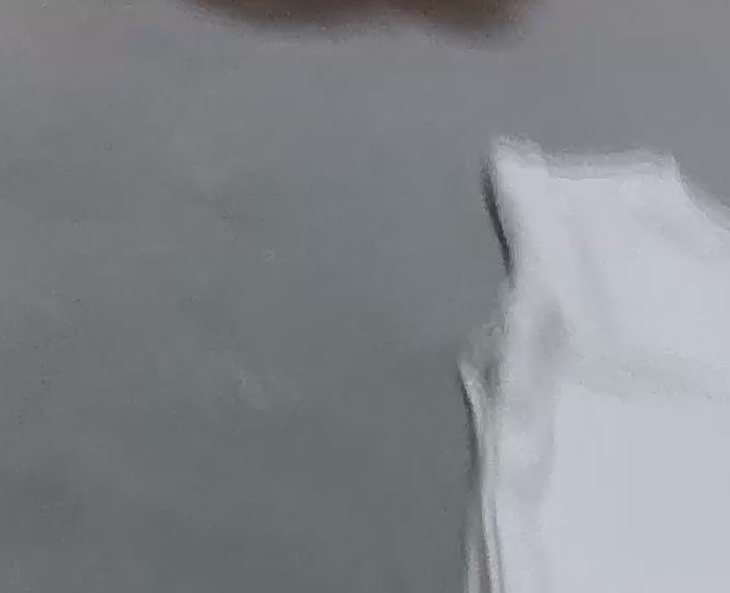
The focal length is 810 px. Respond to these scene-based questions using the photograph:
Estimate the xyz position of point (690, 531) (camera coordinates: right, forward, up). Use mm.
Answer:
(89, 206, -63)

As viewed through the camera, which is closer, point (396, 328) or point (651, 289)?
point (396, 328)

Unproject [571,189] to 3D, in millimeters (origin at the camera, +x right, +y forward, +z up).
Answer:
(82, 326, 45)

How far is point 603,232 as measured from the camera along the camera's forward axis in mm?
308

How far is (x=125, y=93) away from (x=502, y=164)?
6.12 inches

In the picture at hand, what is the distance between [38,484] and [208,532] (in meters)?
0.043

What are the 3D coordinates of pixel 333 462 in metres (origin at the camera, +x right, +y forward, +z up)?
(-0.008, 0.205, -0.042)

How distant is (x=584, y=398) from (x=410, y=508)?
69mm

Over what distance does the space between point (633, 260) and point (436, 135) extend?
0.339ft

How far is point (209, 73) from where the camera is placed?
1.133 ft

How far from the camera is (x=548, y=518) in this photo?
0.656ft

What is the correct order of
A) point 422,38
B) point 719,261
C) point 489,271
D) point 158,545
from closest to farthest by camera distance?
point 158,545 → point 489,271 → point 719,261 → point 422,38

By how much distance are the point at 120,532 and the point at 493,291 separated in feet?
0.503

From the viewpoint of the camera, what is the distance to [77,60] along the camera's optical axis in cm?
33.2

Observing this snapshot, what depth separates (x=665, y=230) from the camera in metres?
0.330

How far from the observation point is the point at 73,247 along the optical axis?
243 millimetres

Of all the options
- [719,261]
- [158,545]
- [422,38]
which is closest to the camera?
[158,545]

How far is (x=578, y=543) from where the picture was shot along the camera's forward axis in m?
0.195

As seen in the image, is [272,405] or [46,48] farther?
[46,48]

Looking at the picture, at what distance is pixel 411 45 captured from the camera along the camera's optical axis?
1.391 feet

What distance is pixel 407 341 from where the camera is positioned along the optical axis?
248mm

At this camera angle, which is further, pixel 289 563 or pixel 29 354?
pixel 29 354

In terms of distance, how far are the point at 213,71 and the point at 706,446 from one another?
253 millimetres
